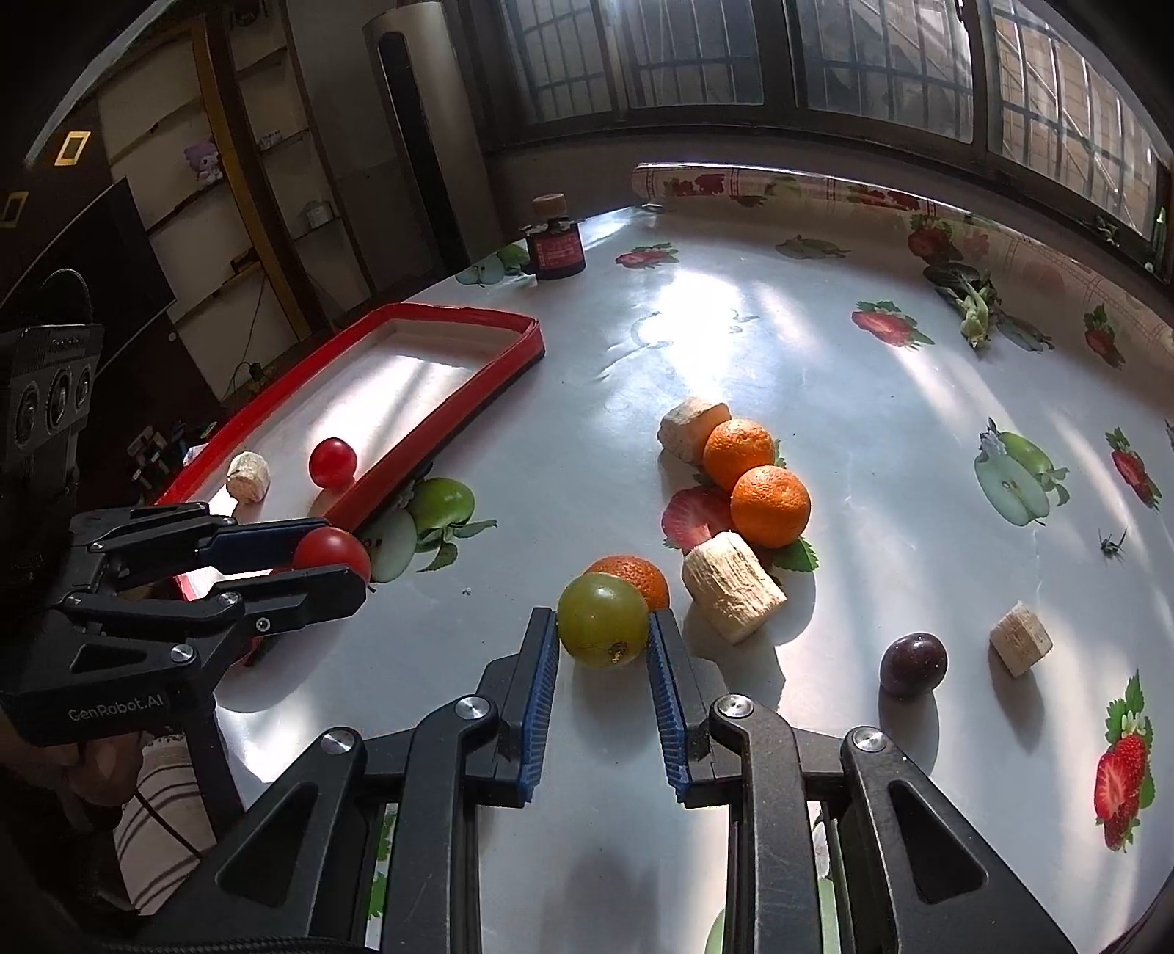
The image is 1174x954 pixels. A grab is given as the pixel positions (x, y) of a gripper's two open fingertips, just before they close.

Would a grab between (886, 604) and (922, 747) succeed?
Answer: Yes

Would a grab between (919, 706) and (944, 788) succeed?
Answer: No

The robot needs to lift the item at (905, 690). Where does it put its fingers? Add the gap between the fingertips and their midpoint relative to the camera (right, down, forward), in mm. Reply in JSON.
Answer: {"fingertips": [[875, 627], [938, 718]], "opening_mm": 47, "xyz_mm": [118, 64, 135]}

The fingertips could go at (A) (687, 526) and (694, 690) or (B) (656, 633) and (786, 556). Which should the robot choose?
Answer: B

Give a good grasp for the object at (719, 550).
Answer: [[675, 631], [779, 568]]

